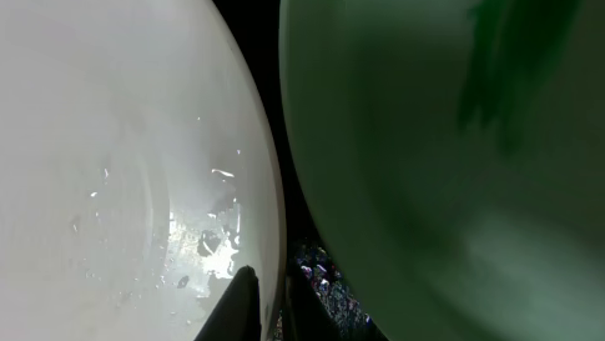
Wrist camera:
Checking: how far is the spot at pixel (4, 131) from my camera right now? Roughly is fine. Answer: 0.10 meters
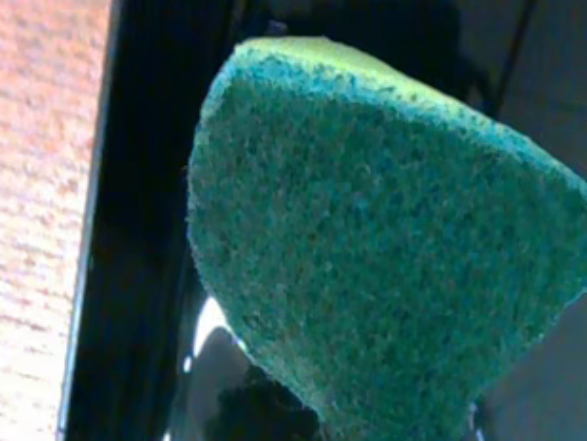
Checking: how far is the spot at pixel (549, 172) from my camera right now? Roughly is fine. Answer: 0.07 meters
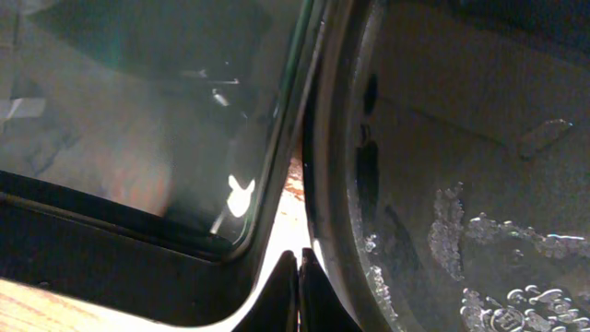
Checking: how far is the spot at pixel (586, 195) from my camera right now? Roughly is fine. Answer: 0.11 meters
